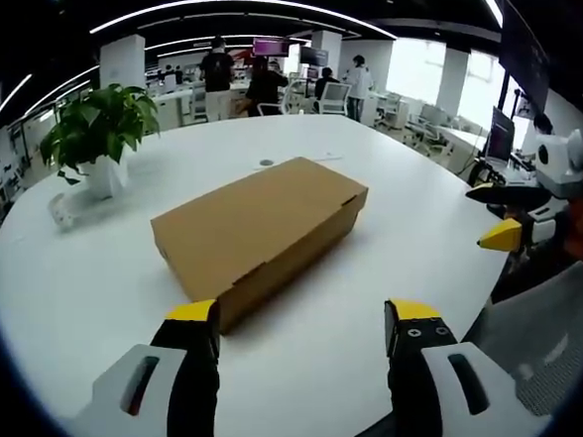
From where this photo was taken, how far away is the spot at x=148, y=338?
[A] 16.4 inches [B] 35.4 inches [C] 3.5 inches [D] 7.6 inches
Answer:
[D]
From where this photo was taken, how far away is the spot at x=445, y=108?
[A] 57.0 inches [B] 133.3 inches [C] 37.3 inches [D] 87.2 inches
Answer:
[B]
From where this photo was taken, how far away is the spot at x=448, y=324?
[A] 8.6 inches [B] 5.1 inches [C] 3.0 inches [D] 14.6 inches
Answer:
[A]
From where this photo was taken, how far away is the spot at x=310, y=183?
[A] 12.6 inches [B] 7.3 inches [C] 4.2 inches
Answer:
[A]
From where this photo was taken, how far away is the spot at x=220, y=181?
[A] 10.7 inches [B] 19.0 inches
Answer:
[B]
From where this photo was taken, how far away is the spot at x=320, y=390?
[A] 13.8 inches [B] 6.8 inches
Answer:
[B]
